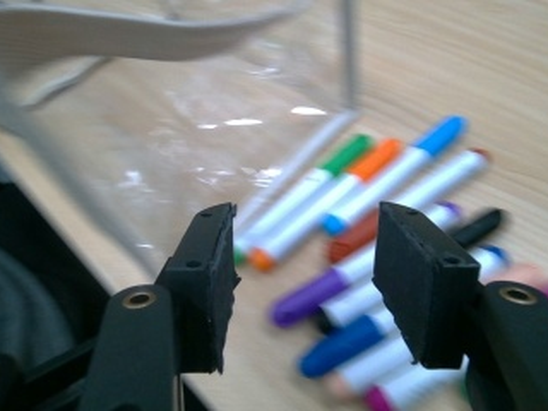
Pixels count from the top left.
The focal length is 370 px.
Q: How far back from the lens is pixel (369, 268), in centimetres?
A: Approximately 21.8 cm.
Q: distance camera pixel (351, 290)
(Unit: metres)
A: Approximately 0.212 m.
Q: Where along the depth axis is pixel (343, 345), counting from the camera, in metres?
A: Approximately 0.193 m.
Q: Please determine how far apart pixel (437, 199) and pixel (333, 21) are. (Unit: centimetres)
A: Approximately 22.9 cm.
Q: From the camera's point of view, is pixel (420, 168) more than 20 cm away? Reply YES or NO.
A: YES.
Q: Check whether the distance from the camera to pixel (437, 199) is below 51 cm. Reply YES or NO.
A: YES.
